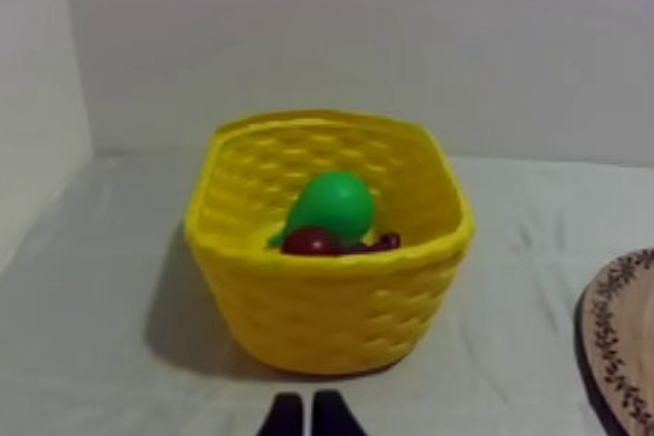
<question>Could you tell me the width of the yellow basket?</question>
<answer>approximately 171 mm</answer>
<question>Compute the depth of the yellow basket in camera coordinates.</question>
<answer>approximately 336 mm</answer>
